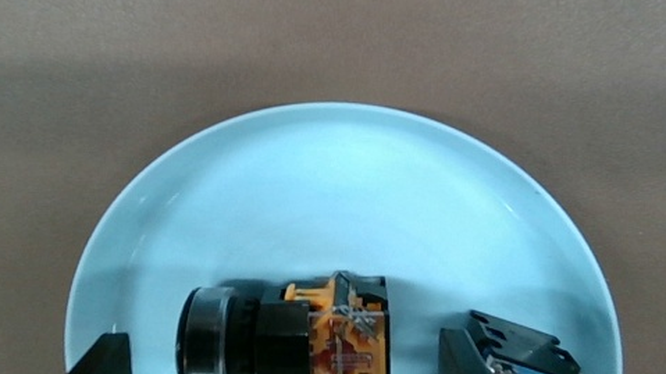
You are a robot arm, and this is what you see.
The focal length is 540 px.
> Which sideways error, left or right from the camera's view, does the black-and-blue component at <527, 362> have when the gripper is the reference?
Right.
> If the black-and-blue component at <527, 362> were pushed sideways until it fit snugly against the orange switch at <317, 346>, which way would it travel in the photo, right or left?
Left.
